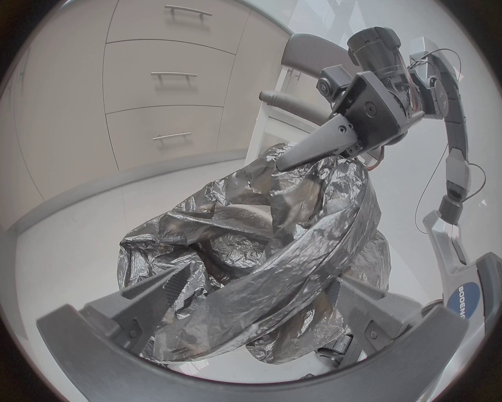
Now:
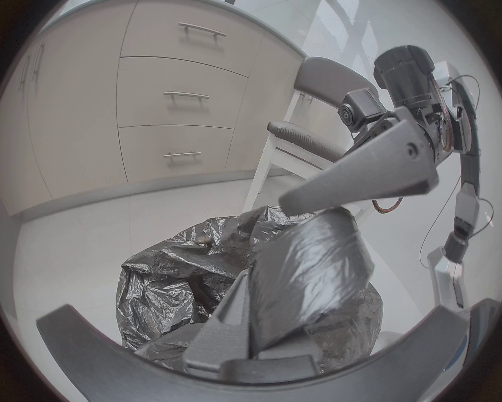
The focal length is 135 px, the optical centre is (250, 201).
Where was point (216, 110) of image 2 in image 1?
[204, 89]
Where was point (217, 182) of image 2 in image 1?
[210, 164]
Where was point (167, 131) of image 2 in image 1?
[156, 113]
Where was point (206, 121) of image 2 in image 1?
[195, 100]
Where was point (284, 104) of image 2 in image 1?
[272, 80]
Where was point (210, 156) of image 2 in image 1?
[200, 136]
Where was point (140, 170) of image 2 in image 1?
[131, 156]
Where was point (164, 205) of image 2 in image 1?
[158, 190]
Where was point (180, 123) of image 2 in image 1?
[168, 103]
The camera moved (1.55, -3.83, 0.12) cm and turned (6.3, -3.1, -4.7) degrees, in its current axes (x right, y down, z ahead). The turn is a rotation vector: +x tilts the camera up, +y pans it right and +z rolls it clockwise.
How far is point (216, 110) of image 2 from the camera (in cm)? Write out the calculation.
Same point in image 1: (204, 89)
Lens distortion: too large to triangulate
Depth by eye ~ 45.1 cm
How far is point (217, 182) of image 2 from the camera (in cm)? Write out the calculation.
Same point in image 1: (210, 164)
Lens distortion: small
Corrected for the turn = (210, 164) rotated by (-6.3, 3.1, 4.7) degrees = (221, 177)
Parallax in y = 177 - 182 = -5 px, too small to triangulate
Depth by eye ~ 78.3 cm
